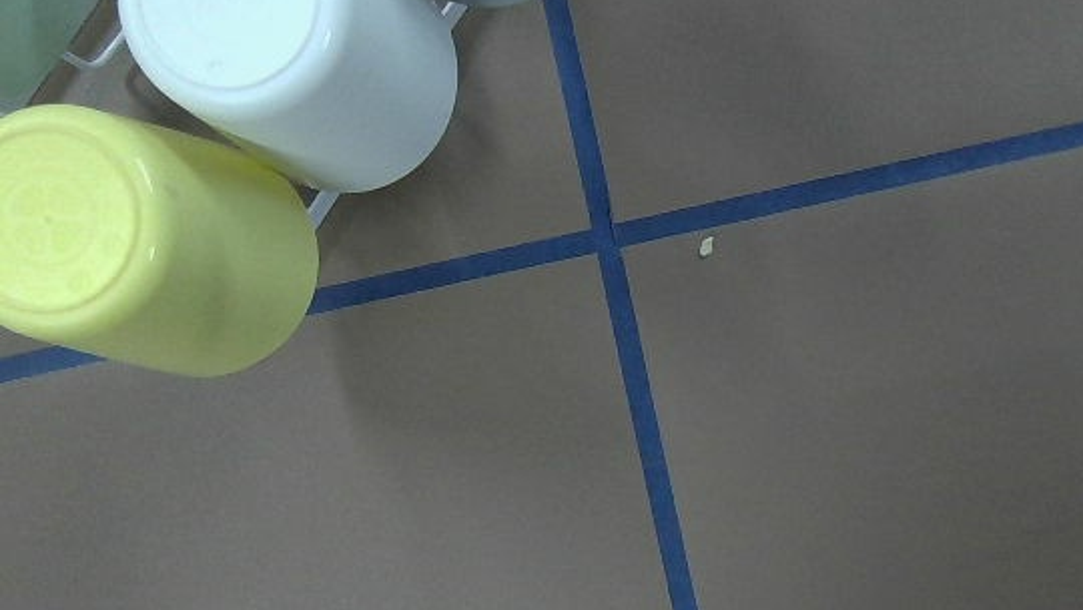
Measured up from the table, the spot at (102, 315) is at 6.1 inches.
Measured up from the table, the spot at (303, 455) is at 0.0 inches.
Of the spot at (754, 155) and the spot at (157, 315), the spot at (157, 315) is higher.
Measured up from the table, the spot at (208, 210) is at 5.5 inches.
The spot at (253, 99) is 6.0 inches above the table.
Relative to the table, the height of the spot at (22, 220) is 6.3 inches.
